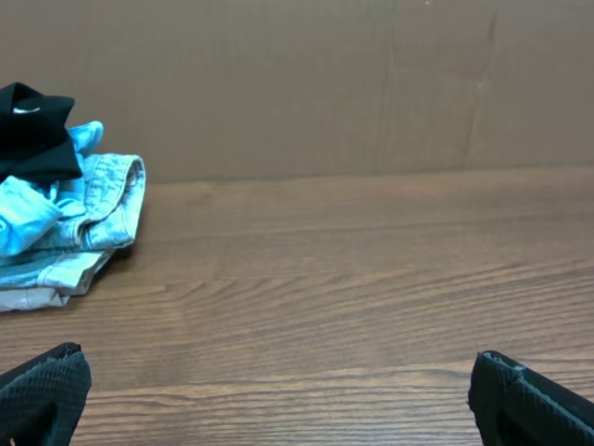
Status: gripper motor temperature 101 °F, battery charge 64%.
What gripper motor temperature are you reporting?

My gripper motor temperature is 101 °F.

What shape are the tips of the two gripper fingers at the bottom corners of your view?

Tapered, with rounded ends

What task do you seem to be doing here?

Folding or stacking clothes

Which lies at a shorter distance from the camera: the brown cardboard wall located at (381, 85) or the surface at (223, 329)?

The surface at (223, 329).

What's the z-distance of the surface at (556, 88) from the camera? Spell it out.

Six hundred fifteen millimetres.

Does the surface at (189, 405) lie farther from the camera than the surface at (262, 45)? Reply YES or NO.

NO.

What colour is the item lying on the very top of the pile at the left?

Black

